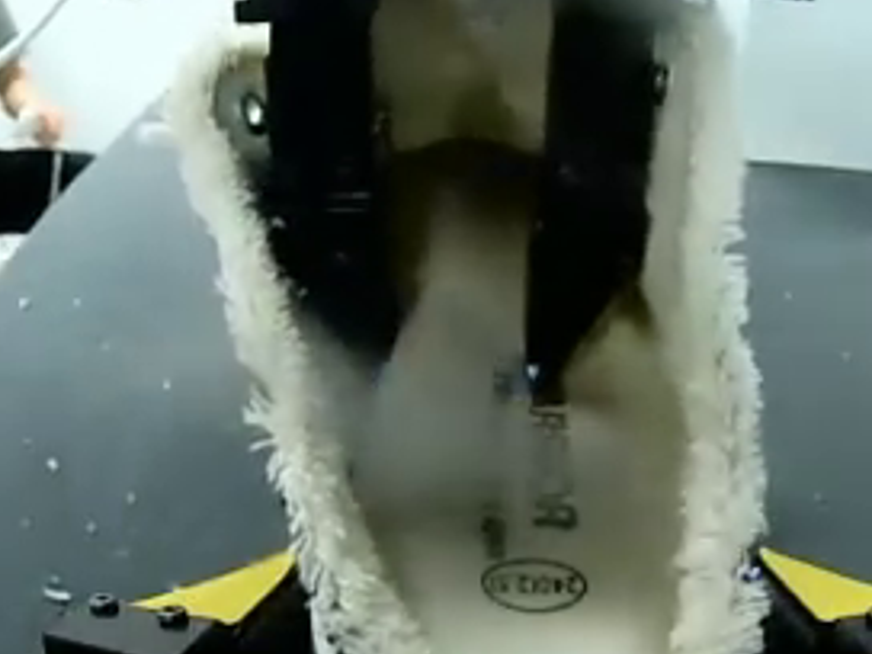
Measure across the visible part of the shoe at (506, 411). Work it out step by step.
Actual span ≈ 7.6 cm
Edges: (270, 470), (749, 351)
Span in pixels = sqrt((749 - 270)^2 + (470 - 351)^2) = 494 px
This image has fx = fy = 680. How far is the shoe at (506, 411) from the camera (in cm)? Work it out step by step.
Distance from the camera = focal length * actual span / span in pixels = 680 * 7.6 / 494 = 10.5 cm
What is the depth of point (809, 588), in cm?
9.1
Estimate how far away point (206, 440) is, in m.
0.161
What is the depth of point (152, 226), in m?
0.263
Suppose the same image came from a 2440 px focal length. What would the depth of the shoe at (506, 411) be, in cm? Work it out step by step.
Distance from the camera = focal length * actual span / span in pixels = 2440 * 7.6 / 494 = 37.5 cm
